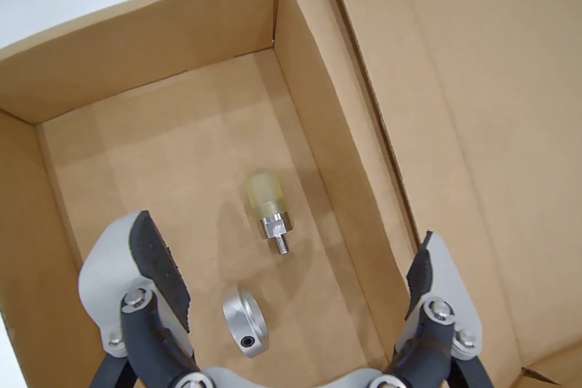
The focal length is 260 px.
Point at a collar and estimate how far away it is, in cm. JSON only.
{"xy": [244, 317], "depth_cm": 15.8}
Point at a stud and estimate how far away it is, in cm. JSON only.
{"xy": [269, 211], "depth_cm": 18.6}
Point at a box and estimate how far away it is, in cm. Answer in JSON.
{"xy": [19, 156], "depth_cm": 17.1}
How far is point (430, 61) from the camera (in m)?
0.172
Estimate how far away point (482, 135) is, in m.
0.173
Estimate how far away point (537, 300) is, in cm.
17.1
